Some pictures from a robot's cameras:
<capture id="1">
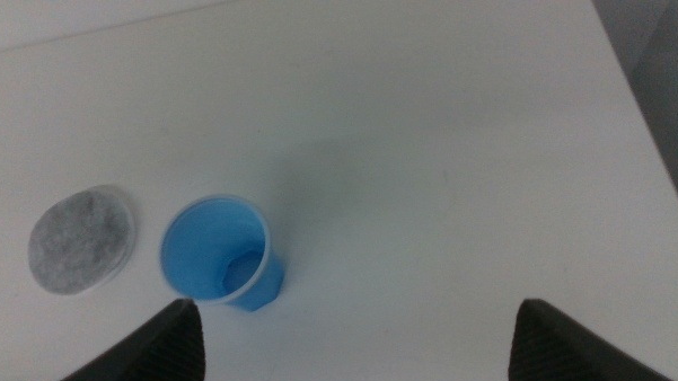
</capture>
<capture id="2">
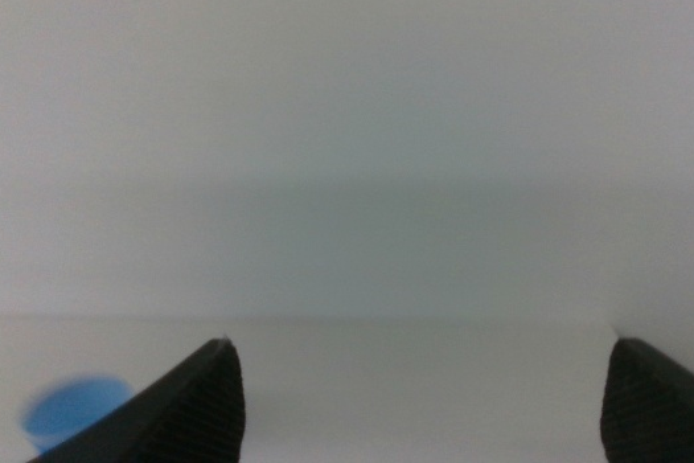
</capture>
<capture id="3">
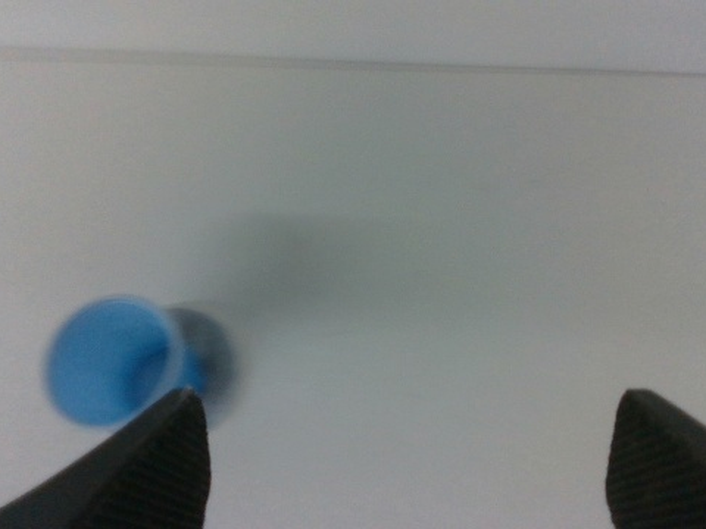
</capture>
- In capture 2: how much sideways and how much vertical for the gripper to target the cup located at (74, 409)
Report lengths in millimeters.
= left 250, down 219
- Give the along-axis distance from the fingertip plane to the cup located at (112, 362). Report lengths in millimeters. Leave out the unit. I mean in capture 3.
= 243
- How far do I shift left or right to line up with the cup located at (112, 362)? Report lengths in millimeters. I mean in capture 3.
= left 157
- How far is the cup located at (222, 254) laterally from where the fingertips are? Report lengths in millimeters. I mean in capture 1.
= left 82
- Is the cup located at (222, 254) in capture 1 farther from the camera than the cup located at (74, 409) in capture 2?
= no
